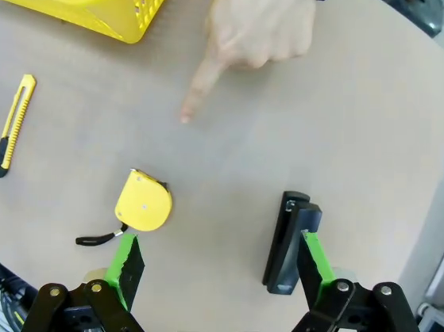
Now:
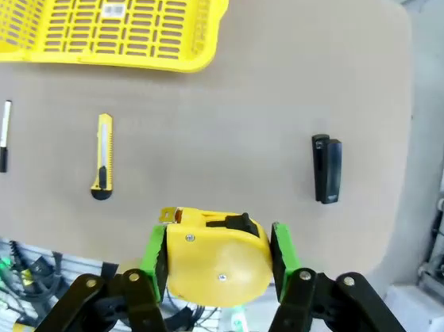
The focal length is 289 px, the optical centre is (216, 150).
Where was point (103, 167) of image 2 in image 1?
[6, 138]
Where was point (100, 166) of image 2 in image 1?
[3, 136]
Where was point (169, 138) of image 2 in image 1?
[88, 129]
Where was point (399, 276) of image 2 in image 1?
out of view
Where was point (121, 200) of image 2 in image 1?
[15, 185]
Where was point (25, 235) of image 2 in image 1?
out of view
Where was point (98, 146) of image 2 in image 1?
[10, 112]
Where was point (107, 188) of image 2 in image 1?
[3, 165]
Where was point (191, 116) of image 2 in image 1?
[124, 110]
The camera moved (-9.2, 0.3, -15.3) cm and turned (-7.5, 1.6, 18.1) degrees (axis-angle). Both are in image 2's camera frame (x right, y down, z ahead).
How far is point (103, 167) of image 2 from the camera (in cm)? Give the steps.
Match in image 1: (6, 138)
Lens distortion: too large to triangulate
Estimated depth ~ 45.0 cm
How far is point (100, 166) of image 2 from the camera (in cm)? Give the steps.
Match in image 1: (3, 136)
Lens distortion: too large to triangulate
Estimated depth ~ 45.2 cm
